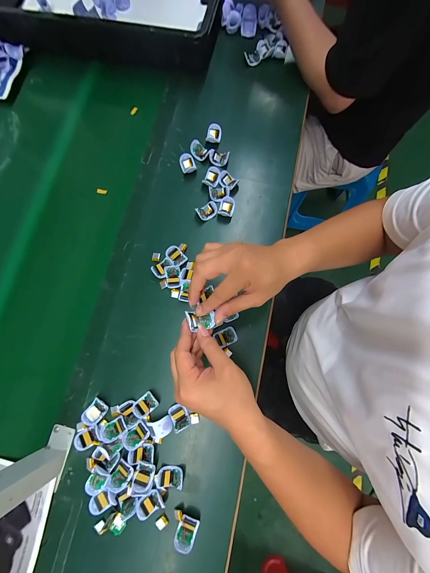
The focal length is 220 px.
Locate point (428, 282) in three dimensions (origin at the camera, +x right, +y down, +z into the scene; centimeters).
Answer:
(20.4, -0.1, 21.1)

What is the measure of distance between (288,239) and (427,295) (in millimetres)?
178

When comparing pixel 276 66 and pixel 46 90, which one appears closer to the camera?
pixel 276 66

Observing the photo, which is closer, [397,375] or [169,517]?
[397,375]

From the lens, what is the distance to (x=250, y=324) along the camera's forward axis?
425mm

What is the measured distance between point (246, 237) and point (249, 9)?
1.916 ft

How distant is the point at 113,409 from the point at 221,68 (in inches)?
31.26

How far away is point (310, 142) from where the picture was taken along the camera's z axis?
71.7cm

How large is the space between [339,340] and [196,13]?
0.915 m

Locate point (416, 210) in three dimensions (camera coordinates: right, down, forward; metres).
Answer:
(0.255, -0.093, 0.288)

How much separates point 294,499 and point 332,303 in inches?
11.58

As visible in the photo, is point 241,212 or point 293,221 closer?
point 241,212

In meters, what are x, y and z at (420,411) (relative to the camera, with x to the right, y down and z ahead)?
(0.169, 0.104, 0.172)

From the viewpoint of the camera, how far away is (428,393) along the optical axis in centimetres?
17.1

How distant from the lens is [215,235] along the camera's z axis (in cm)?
47.5

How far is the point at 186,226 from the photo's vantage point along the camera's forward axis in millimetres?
474

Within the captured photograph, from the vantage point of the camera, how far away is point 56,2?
2.580 ft

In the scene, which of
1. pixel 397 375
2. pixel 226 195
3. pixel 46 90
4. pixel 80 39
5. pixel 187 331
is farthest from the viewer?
pixel 46 90

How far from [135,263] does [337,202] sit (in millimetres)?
1324

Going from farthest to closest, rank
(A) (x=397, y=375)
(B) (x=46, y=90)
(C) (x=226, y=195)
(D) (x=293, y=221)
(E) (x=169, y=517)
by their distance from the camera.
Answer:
(D) (x=293, y=221) → (B) (x=46, y=90) → (C) (x=226, y=195) → (E) (x=169, y=517) → (A) (x=397, y=375)

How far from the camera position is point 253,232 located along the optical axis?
0.477 meters

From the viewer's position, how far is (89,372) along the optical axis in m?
0.403

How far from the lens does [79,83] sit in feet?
2.246
